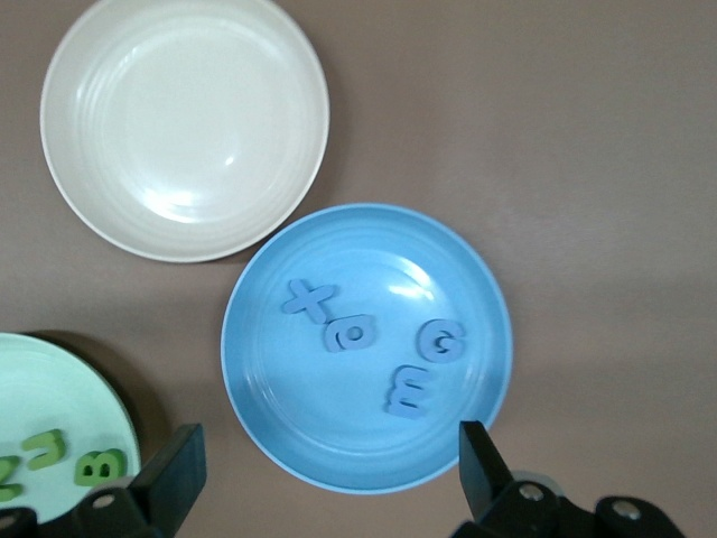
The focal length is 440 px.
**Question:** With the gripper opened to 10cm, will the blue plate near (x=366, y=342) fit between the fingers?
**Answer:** no

